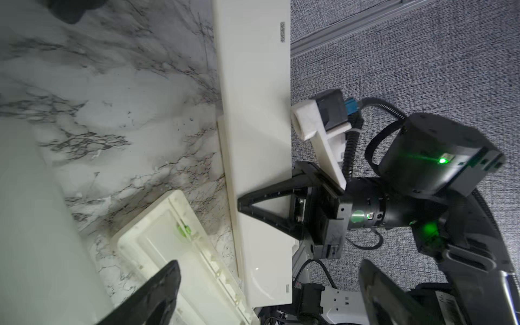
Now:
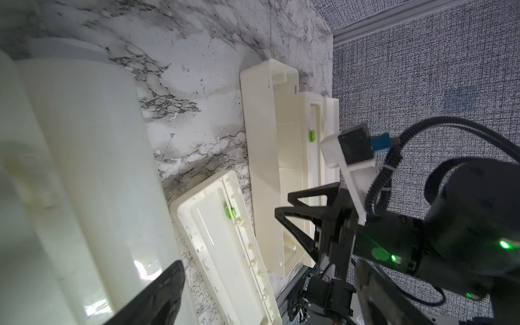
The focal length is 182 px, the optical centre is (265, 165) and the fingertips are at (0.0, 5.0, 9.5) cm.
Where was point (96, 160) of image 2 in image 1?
out of view
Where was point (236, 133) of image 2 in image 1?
[178, 159]
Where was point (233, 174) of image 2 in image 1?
[181, 193]
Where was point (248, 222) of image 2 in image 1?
[207, 238]
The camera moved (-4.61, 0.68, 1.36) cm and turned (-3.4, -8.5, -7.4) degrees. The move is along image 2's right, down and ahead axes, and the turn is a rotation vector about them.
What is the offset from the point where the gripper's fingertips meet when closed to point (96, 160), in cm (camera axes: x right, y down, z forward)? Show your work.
Same point in image 1: out of view, so can't triangulate
Estimated depth ≈ 12.1 cm
Right of the camera = (x - centre x) * depth / focal length = (96 - 265) * 12.1 / 182 = -11.2 cm
Down from the camera = (y - centre y) * depth / focal length = (160 - 165) * 12.1 / 182 = -0.3 cm
Offset = (right, down, depth) - fingertips = (-11.2, -0.3, 12.1) - (0.0, 5.0, 9.5) = (-11.2, -5.3, 2.6) cm
Between the fingers? no
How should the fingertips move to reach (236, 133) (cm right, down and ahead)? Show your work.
Same point in image 1: (178, 159)
Lens distortion: small
Without the rotation = (178, 159) rotated by (3.4, 8.5, 7.4) degrees = (211, 140)
Shift in x = 211 - 236 = -25 px
Pixels from centre = 211 - 265 = -54 px
Depth = (focal length * move right - pixels from centre * move ahead) / shift = (182 * (-4.61) - (-54) * 1.36) / (-25) = (-839.02 - (-73.44)) / (-25) = -765.58 / (-25) = 30.6 cm
Right of the camera ≈ -4.8 cm
Down from the camera ≈ -5.1 cm
Offset = (right, down, depth) - fingertips = (-4.8, -5.1, 30.6) - (0.0, 5.0, 9.5) = (-4.8, -10.1, 21.1) cm
Between the fingers? no
